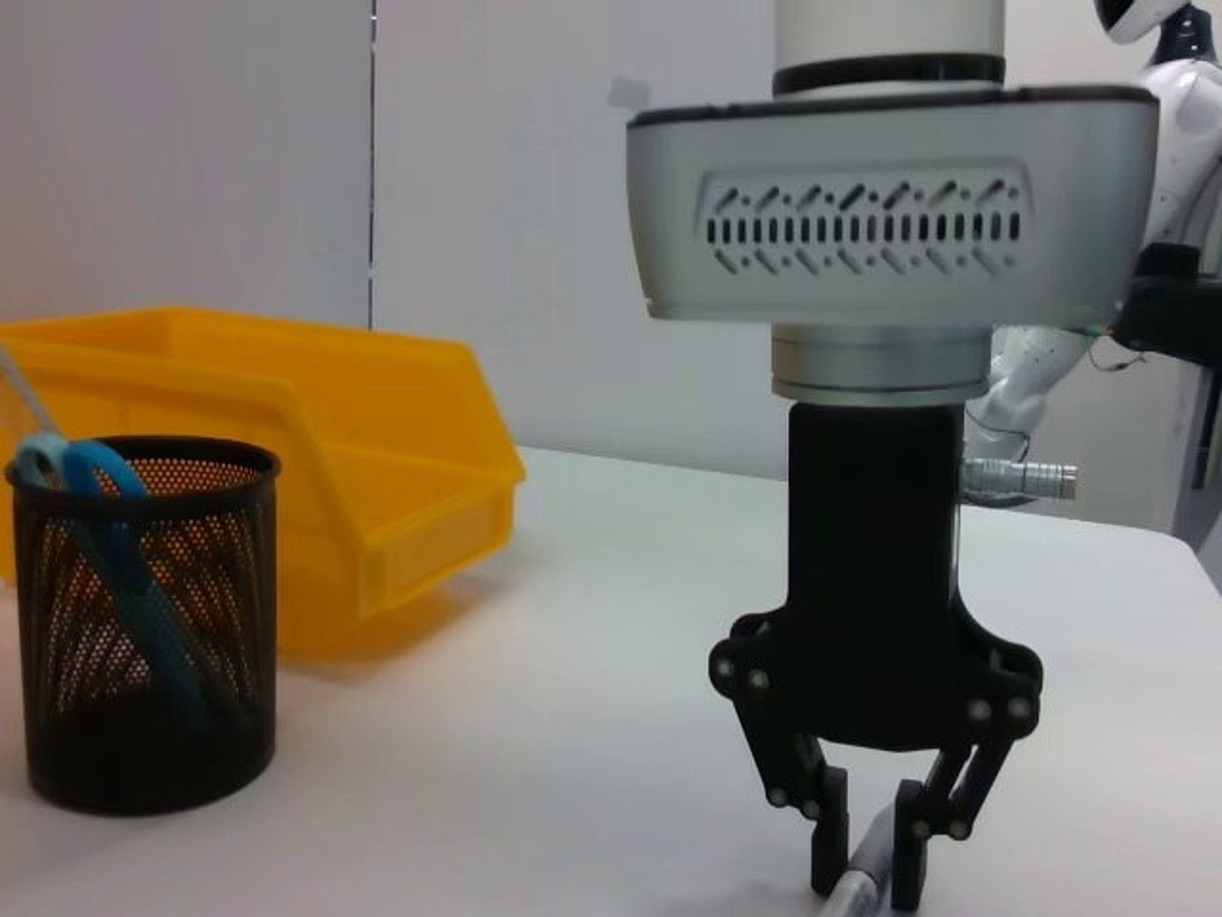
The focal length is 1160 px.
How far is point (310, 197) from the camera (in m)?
0.813
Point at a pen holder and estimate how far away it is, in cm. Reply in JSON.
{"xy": [146, 660], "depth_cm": 36.1}
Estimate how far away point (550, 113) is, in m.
0.846
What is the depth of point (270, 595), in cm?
39.1
